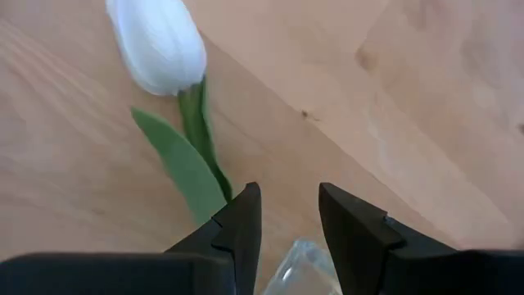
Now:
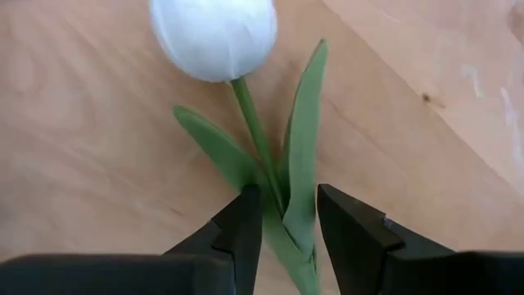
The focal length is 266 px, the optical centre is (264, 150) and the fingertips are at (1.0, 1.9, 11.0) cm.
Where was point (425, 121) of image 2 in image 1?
[306, 131]
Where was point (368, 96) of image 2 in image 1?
[259, 113]
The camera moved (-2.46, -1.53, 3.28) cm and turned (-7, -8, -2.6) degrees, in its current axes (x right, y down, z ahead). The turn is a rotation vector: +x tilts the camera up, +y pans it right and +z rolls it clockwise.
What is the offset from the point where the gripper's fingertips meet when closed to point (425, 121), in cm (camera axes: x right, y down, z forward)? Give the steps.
Match in image 1: (306, 131)
Lens distortion: small
Corrected for the turn = (306, 131) rotated by (7, 8, 2.6) degrees = (348, 100)
Shift in x = 348 - 425 = -77 px
Pixels from centre = 348 - 264 = 84 px
Depth = (focal length · move right - pixels from centre · move ahead) / shift = (266 · (-2.46) - 84 · 3.28) / (-77) = (-654.36 - 275.52) / (-77) = -929.88 / (-77) = 12.1 cm
Right of the camera = (x - centre x) · depth / focal length = (425 - 264) · 12.1 / 266 = 7.3 cm
Down from the camera = (y - centre y) · depth / focal length = (121 - 150) · 12.1 / 266 = -1.3 cm
Offset = (right, down, depth) - fingertips = (7.3, -1.3, 12.1) - (1.0, 1.9, 11.0) = (6.3, -3.2, 1.1) cm
Between the fingers? no
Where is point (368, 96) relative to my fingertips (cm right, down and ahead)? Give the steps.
Match in image 1: (259, 113)
Lens distortion: small
Corrected for the turn = (259, 113) rotated by (7, 8, 2.6) degrees = (299, 79)
Shift in x = 299 - 368 = -69 px
Pixels from centre = 299 - 264 = 35 px
Depth = (focal length · move right - pixels from centre · move ahead) / shift = (266 · (-2.46) - 35 · 3.28) / (-69) = (-654.36 - 114.8) / (-69) = -769.16 / (-69) = 11.1 cm
Right of the camera = (x - centre x) · depth / focal length = (368 - 264) · 11.1 / 266 = 4.3 cm
Down from the camera = (y - centre y) · depth / focal length = (96 - 150) · 11.1 / 266 = -2.3 cm
Offset = (right, down, depth) - fingertips = (4.3, -2.3, 11.1) - (1.0, 1.9, 11.0) = (3.3, -4.2, 0.1) cm
Between the fingers? no
